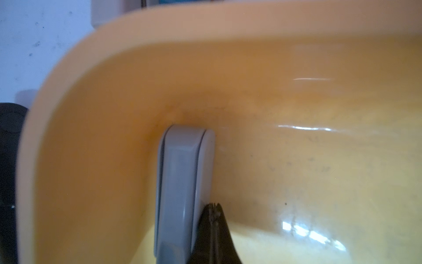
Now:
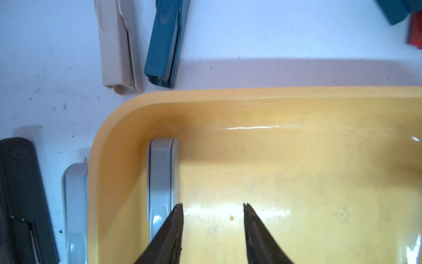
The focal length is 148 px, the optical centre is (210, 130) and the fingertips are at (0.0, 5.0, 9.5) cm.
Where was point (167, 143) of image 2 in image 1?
[194, 136]
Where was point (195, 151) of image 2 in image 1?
[237, 157]
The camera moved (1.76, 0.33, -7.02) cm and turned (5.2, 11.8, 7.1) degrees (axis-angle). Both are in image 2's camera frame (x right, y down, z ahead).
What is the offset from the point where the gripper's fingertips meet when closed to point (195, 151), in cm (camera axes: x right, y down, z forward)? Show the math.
In image 1: (237, 157)
Lens distortion: small
With the camera's turn undone = (237, 157) rotated by (-5.2, -11.8, -7.1) degrees = (210, 169)
Shift in y = 169 - 151 = 18 px
Pixels from centre = 169 - 130 = 39 px
Depth = (focal length · move down - pixels from centre · move ahead) / shift = (148 · 0.33 - 39 · (-7.02)) / 18 = (48.84 - (-273.78)) / 18 = 322.62 / 18 = 17.9 cm
Right of the camera = (x - centre x) · depth / focal length = (195 - 210) · 17.9 / 148 = -1.8 cm
Down from the camera = (y - centre y) · depth / focal length = (151 - 130) · 17.9 / 148 = 2.5 cm
Offset = (right, down, depth) - fingertips = (-1.8, 2.5, 17.9) - (0.0, 5.0, 9.5) = (-1.8, -2.5, 8.4) cm
Is that point where the fingertips would close? no
